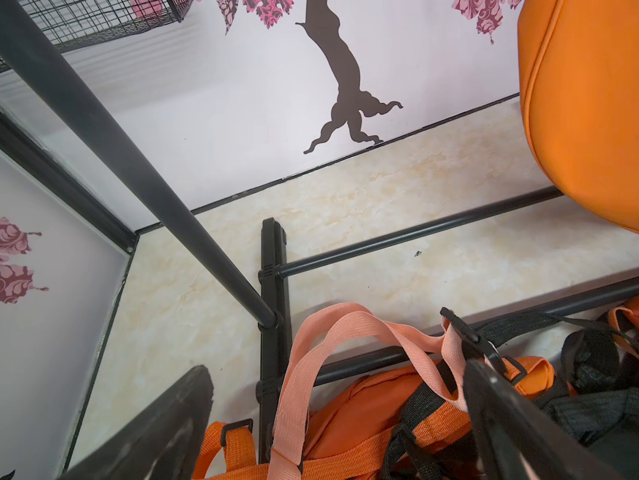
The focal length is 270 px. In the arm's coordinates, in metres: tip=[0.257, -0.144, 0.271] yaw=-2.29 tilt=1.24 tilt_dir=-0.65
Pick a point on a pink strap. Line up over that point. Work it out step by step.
Pink strap: pixel (346, 327)
Going straight down, the gripper lands at: (381, 456)
Offset right in the image ≈ -0.023 m
Offset up in the image ≈ 0.106 m
Image right, in the arm's axes = (cos(yaw), sin(yaw)) = (cos(-2.29), sin(-2.29)) = (-0.659, -0.752)
Image up, in the arm's axes = (-sin(yaw), cos(yaw)) = (0.752, -0.659)
Move = offset right · image right + offset up · image up = -0.023 · (-0.659, -0.752) + 0.106 · (0.752, -0.659) = (0.095, -0.053) m
New position = tip + move = (0.257, -0.144) + (0.095, -0.053) = (0.352, -0.197) m
Length of the move = √(0.095² + (-0.053)²) = 0.109 m
Lined up already (within 0.02 m)? 0.109 ≥ 0.02, so no
